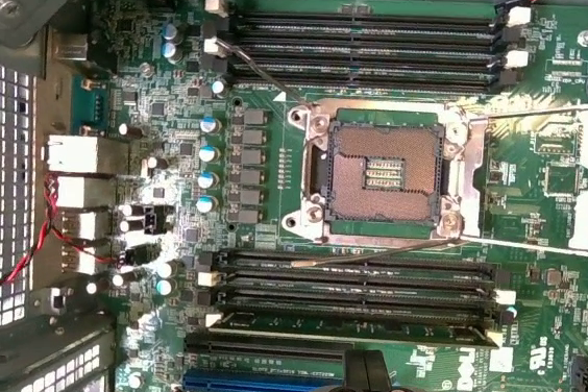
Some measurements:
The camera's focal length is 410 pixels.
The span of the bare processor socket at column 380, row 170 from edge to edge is 5.7 cm.
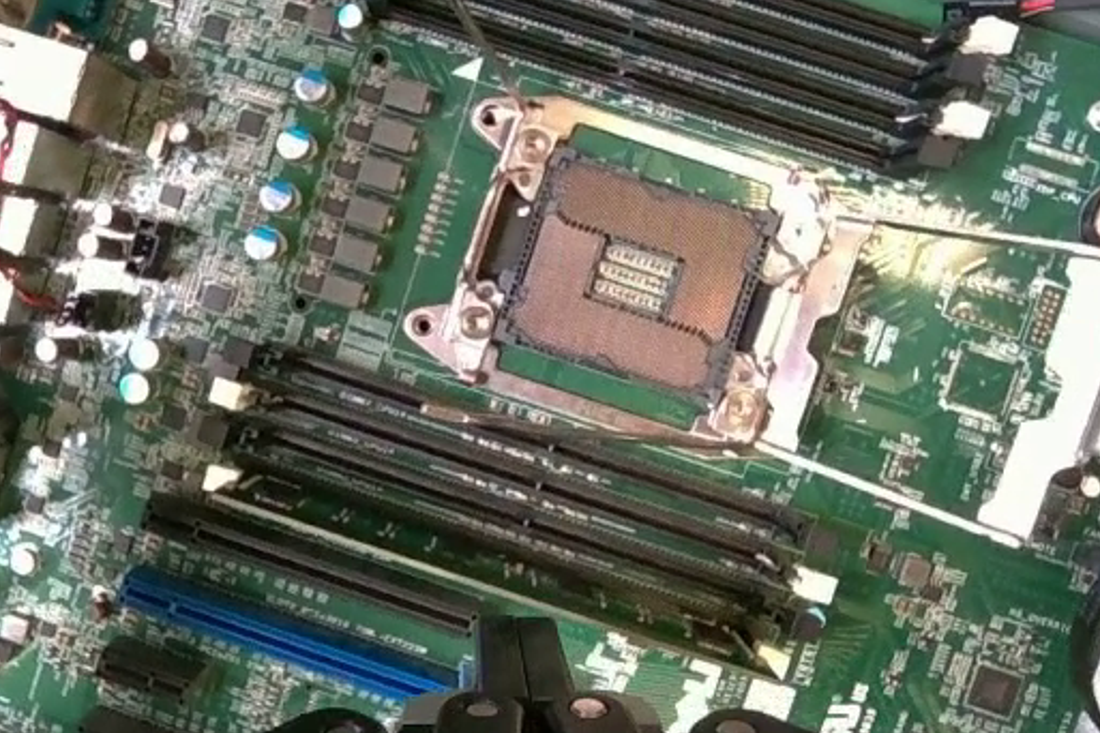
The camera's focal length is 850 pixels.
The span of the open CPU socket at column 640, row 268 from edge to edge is 5.8 cm.
